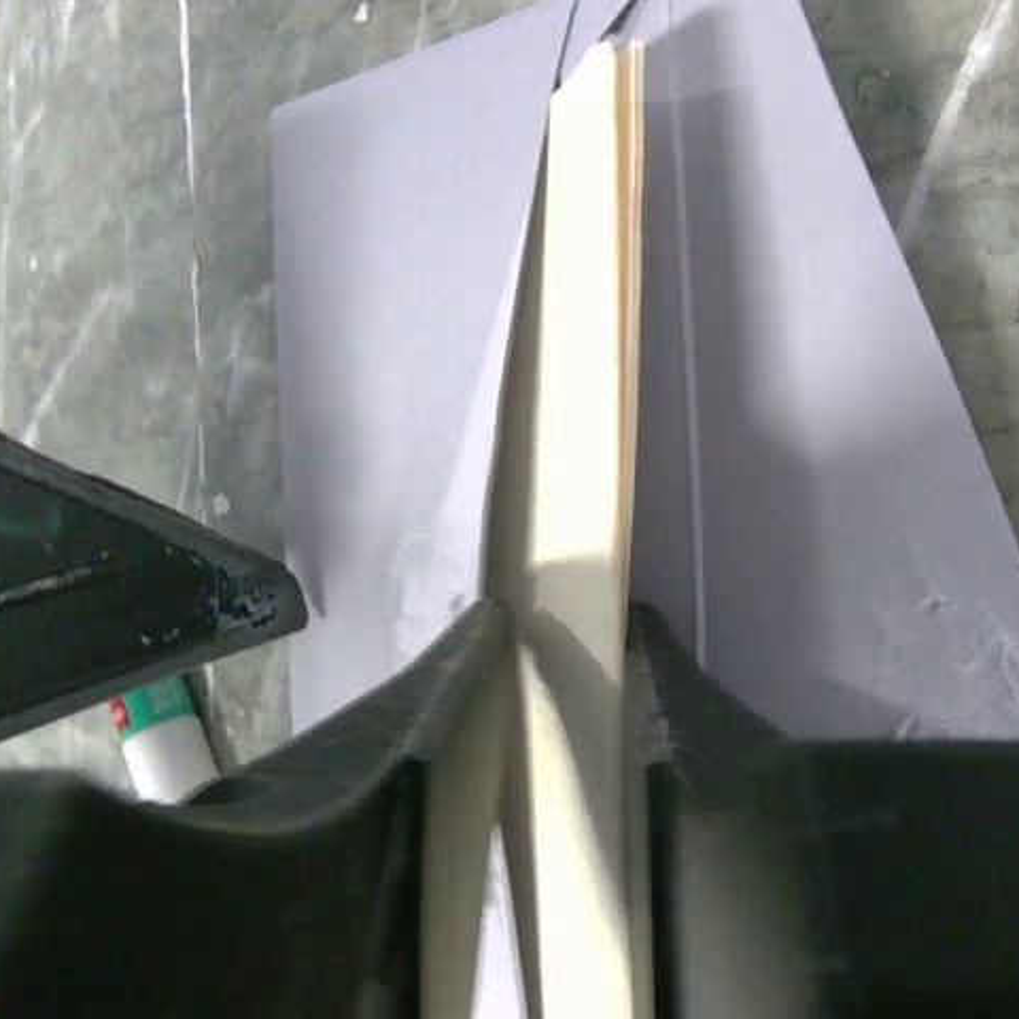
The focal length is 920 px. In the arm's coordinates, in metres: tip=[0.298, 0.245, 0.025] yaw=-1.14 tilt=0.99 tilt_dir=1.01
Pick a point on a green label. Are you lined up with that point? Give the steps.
Green label: pixel (175, 705)
Spot straight below the gripper: (564, 620)
Gap right in the picture ≈ -0.142 m
Gap up in the picture ≈ -0.043 m
Picture right, in the arm's axes = (cos(yaw), sin(yaw)) = (cos(-1.14), sin(-1.14)) = (0.418, -0.909)
Picture up, in the arm's axes = (-sin(yaw), cos(yaw)) = (0.909, 0.418)
Move = gap right · picture right + gap up · picture up = -0.142 · (0.418, -0.909) + (-0.043) · (0.909, 0.418) = (-0.098, 0.111) m
Target = tip + move = (0.298, 0.245) + (-0.098, 0.111) = (0.200, 0.356) m
Length of the move = √((-0.098)² + 0.111²) = 0.148 m
Lined up (within 0.02 m)? 0.148 ≥ 0.02, so no
